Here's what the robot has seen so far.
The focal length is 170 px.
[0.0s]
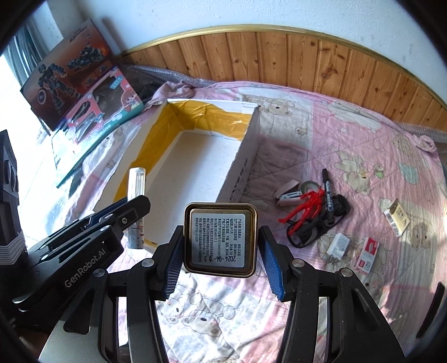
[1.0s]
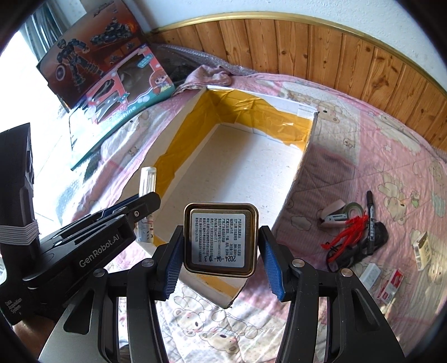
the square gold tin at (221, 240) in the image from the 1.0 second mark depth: 10.1 centimeters
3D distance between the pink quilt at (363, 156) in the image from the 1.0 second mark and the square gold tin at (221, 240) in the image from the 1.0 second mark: 39.5 centimeters
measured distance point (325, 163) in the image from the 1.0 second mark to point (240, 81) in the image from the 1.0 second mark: 37.5 centimeters
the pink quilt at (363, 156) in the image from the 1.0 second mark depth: 29.4 centimeters
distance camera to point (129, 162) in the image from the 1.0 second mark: 44.4 centimeters
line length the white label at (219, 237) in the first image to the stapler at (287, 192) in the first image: 25.3 centimeters
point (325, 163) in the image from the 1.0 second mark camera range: 31.5 centimeters
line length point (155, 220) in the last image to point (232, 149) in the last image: 22.9 centimeters
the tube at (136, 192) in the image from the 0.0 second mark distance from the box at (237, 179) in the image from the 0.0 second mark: 16.7 centimeters
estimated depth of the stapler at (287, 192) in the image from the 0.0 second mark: 31.8 centimeters
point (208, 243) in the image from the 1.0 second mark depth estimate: 10.1 centimeters
